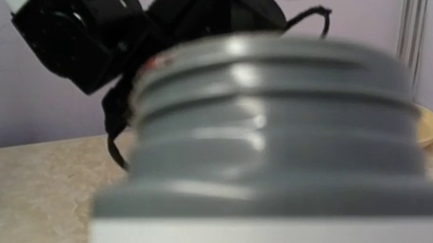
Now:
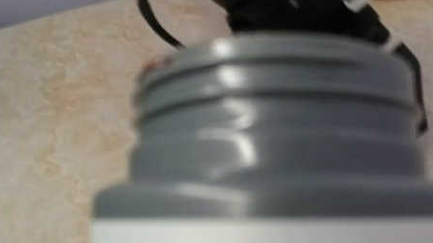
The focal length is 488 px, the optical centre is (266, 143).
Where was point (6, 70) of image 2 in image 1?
[43, 187]
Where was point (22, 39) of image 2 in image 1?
[58, 158]
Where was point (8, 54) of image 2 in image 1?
[45, 170]
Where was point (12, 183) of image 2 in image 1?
out of view
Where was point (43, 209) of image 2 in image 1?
out of view
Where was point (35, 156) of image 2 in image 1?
out of view
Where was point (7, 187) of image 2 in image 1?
out of view
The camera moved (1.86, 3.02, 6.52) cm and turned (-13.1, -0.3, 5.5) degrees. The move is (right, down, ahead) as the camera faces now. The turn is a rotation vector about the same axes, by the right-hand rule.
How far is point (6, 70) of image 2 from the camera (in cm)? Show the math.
Same point in image 1: (43, 187)
Lens distortion: too large to triangulate
Depth by eye ≈ 48.9 cm
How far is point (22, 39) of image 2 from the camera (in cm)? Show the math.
Same point in image 1: (58, 158)
Lens distortion: too large to triangulate
Depth by eye ≈ 54.8 cm
